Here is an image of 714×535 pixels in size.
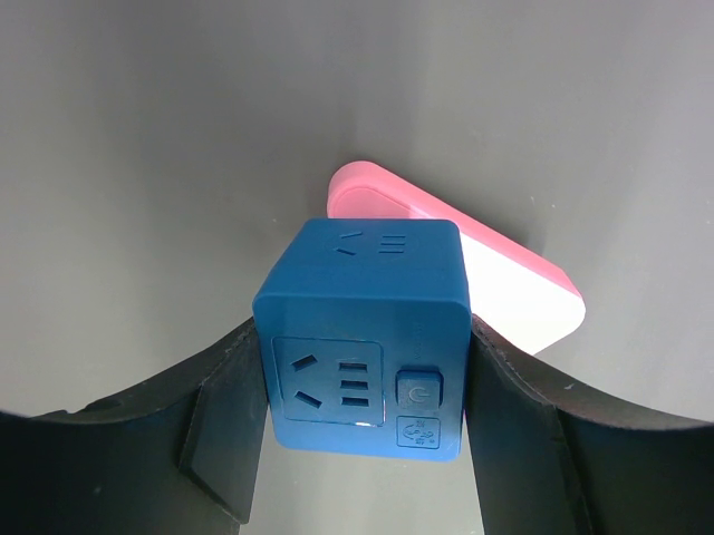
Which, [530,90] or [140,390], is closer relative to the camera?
[140,390]

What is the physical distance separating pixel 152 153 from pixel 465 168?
141 mm

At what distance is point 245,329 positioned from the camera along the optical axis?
0.12 meters

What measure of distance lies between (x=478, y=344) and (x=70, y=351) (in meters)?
0.20

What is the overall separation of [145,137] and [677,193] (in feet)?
0.90

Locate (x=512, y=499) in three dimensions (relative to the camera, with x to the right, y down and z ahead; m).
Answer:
(0.032, 0.049, 0.091)

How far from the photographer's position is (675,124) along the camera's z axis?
0.728ft

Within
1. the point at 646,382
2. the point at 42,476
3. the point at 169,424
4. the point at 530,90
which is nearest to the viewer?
the point at 42,476

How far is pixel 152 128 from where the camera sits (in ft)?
0.58

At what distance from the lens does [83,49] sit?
15.9cm

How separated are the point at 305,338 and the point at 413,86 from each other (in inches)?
4.98

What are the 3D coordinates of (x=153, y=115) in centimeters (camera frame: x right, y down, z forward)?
(-8.4, -6.2, 17.4)

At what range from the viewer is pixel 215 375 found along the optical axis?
92 mm

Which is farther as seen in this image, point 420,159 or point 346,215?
point 420,159

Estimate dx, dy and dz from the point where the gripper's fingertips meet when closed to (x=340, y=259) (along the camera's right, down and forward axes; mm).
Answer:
(-7, -22, -22)

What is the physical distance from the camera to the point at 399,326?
112mm

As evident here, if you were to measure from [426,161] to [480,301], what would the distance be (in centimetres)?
7.0

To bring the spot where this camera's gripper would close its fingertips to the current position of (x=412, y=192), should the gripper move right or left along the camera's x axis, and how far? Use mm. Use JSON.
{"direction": "right", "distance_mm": 21}

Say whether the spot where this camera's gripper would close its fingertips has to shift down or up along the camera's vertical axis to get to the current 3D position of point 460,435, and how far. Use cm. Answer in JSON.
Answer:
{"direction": "down", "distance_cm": 2.9}

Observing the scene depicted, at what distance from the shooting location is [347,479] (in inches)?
12.01

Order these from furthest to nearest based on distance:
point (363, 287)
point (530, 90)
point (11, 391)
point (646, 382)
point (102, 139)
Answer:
point (646, 382), point (11, 391), point (530, 90), point (102, 139), point (363, 287)

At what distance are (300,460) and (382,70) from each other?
240 millimetres

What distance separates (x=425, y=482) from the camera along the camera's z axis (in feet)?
1.06

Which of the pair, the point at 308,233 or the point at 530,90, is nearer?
the point at 308,233

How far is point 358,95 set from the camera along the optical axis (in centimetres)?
18.5

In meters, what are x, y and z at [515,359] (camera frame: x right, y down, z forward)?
(0.036, 0.021, 0.101)

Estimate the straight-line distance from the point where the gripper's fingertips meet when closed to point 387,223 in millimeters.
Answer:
36
